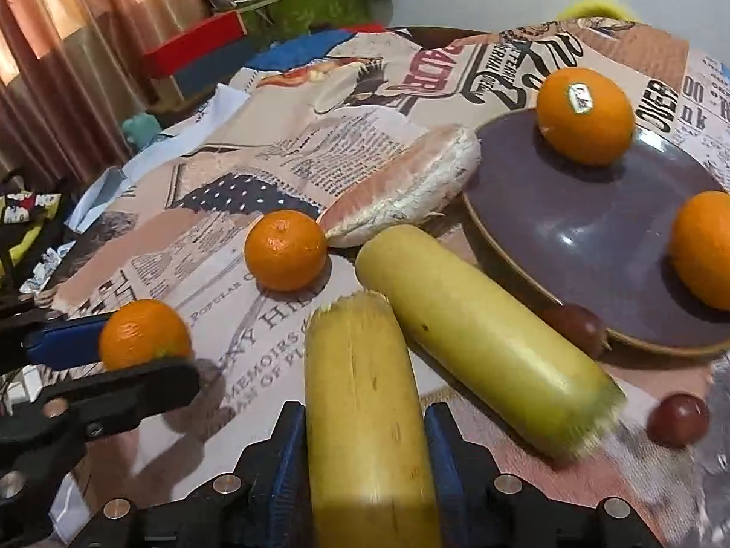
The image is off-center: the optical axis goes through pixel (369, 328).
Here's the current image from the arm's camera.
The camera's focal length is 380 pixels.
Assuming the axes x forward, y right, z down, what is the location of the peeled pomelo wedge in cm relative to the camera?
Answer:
[15.5, 2.1, -6.0]
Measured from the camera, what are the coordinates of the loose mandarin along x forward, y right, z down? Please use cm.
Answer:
[15.1, -3.1, -3.0]
